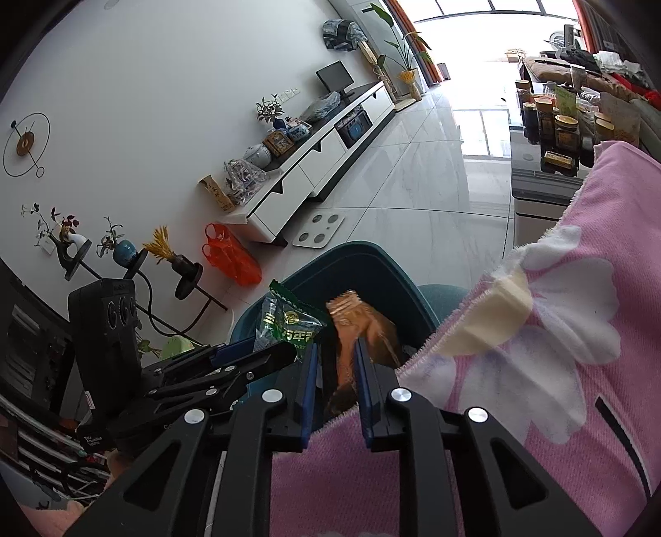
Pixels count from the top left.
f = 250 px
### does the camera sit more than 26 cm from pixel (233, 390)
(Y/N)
N

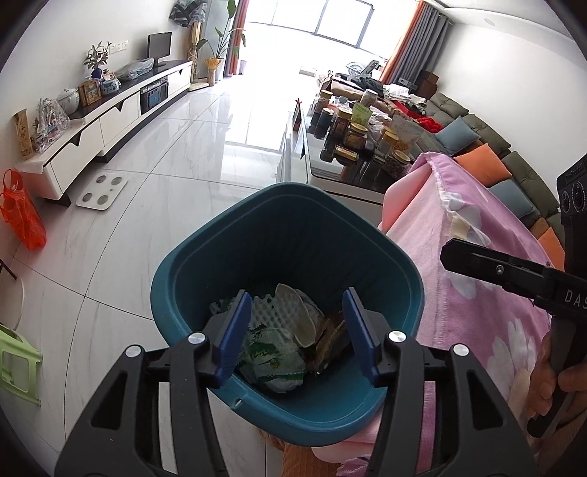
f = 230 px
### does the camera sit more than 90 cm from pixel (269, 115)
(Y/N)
Y

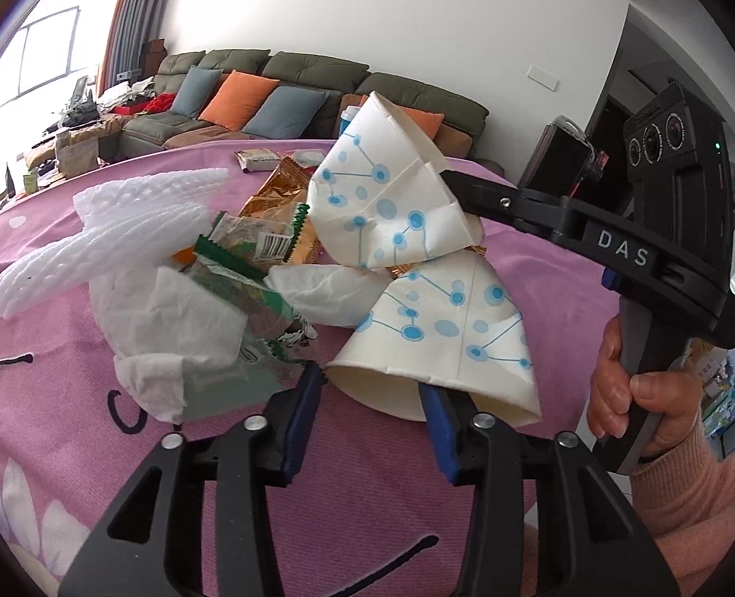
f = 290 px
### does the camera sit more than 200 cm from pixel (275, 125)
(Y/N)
N

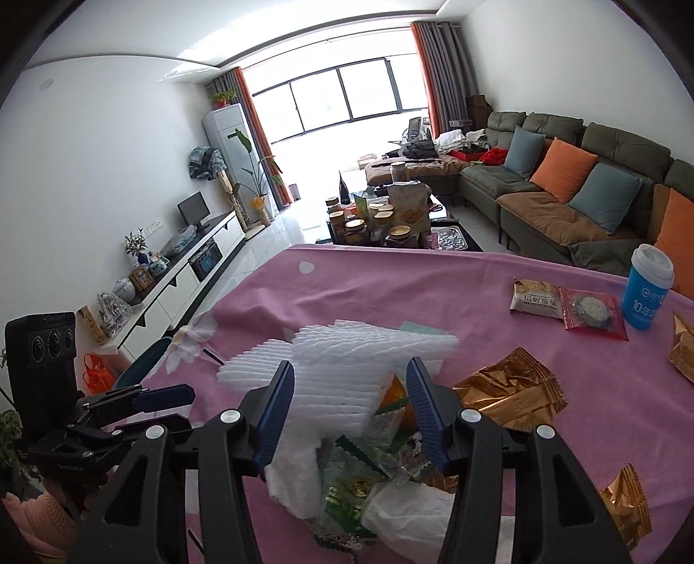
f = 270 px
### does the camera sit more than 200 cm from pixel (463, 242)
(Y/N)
N

